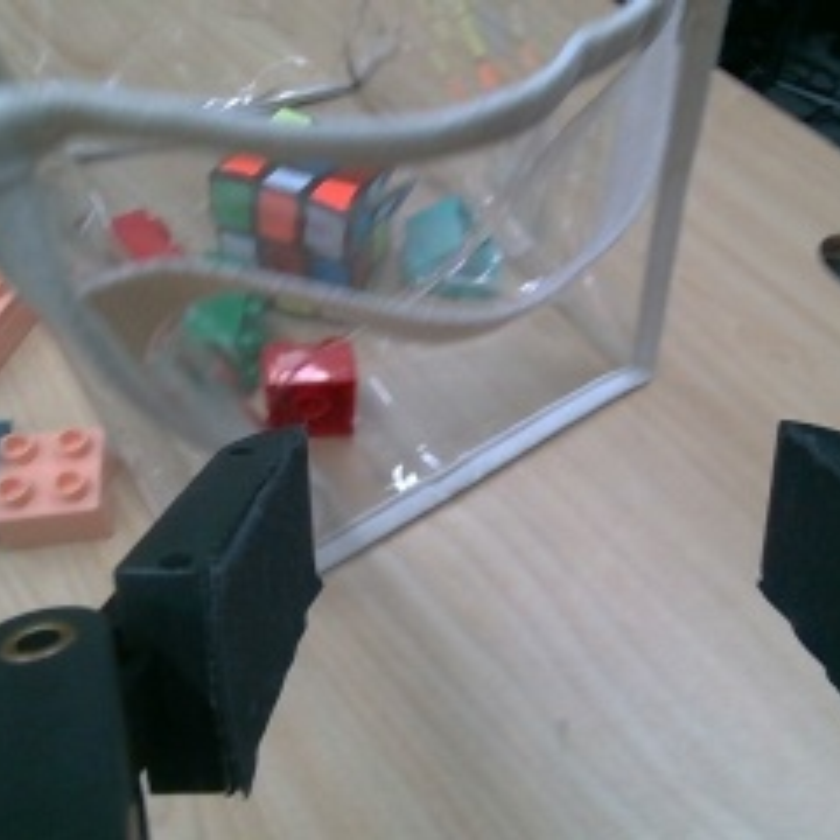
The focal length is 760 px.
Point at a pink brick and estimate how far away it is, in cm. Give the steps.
Position in the image: (47, 498)
Edge pixels: (41, 435), (52, 540)
Size in pixels = sqrt((52 - 41)^2 + (540 - 435)^2) = 106 px
Actual size ≈ 3.4 cm
Depth = focal length * actual size / size in pixels = 760 * 3.4 / 106 = 24.4 cm
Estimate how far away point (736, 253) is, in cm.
38.9
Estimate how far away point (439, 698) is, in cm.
23.4
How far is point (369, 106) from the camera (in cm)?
41.0
